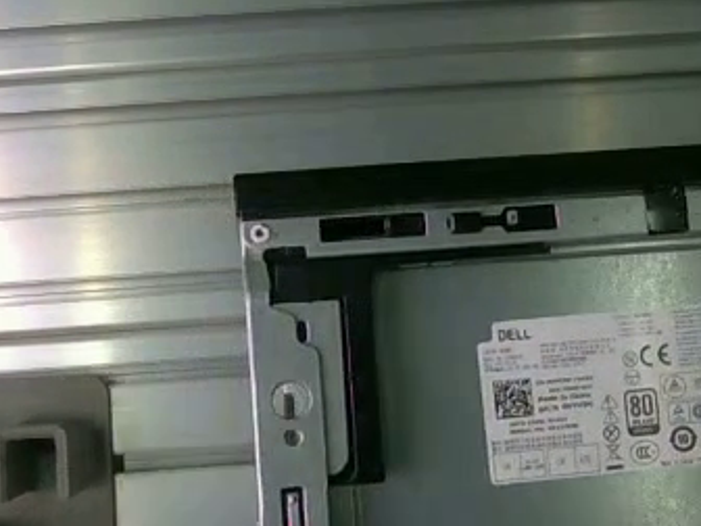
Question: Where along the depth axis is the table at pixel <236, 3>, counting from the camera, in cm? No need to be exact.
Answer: Its depth is about 39 centimeters.

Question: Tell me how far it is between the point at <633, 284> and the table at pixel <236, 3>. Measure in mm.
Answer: The distance is about 242 millimeters.

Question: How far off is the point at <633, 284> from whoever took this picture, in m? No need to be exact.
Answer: Approximately 0.23 meters.

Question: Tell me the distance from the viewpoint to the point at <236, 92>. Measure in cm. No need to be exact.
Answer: The camera is 38 centimeters from the point at <236, 92>.

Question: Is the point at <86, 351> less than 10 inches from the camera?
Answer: Nope

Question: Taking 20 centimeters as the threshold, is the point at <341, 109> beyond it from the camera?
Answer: Yep

